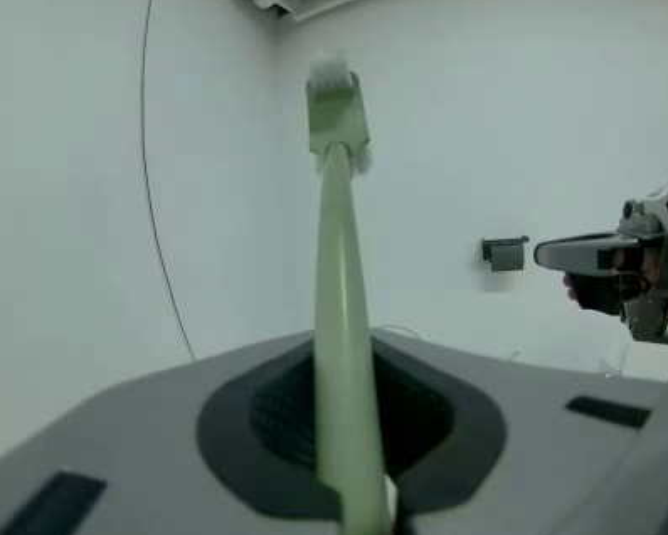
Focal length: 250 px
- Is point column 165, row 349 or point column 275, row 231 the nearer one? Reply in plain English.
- Point column 165, row 349, I think.
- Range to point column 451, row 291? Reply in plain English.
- The camera is 1.154 meters from point column 451, row 291.
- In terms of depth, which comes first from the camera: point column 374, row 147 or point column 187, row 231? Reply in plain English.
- I'd say point column 187, row 231.
